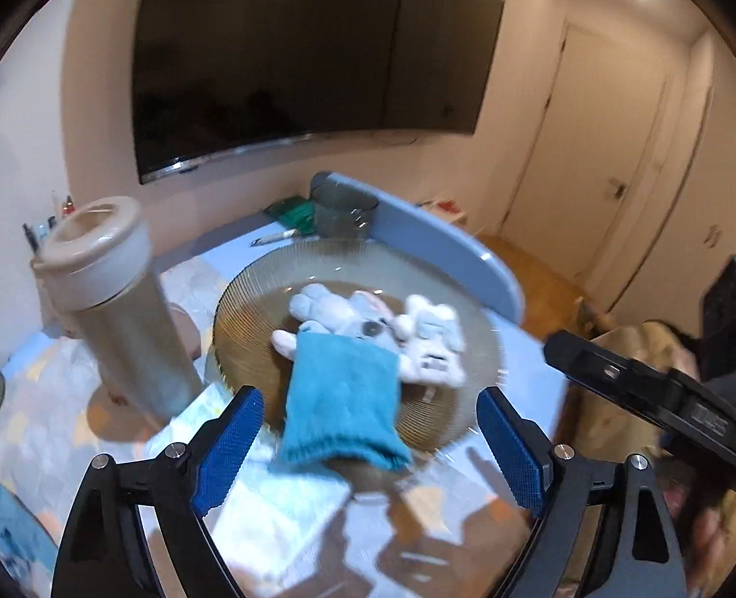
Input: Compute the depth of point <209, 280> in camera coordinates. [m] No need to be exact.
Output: I'd estimate 0.35 metres.
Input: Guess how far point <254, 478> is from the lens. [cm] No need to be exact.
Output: Maybe 15 centimetres.
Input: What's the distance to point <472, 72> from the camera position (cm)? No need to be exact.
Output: Roughly 60 centimetres.
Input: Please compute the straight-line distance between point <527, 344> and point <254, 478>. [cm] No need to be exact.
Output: It comes to 39 centimetres.
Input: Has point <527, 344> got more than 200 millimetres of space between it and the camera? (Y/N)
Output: Y
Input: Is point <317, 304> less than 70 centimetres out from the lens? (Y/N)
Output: Y
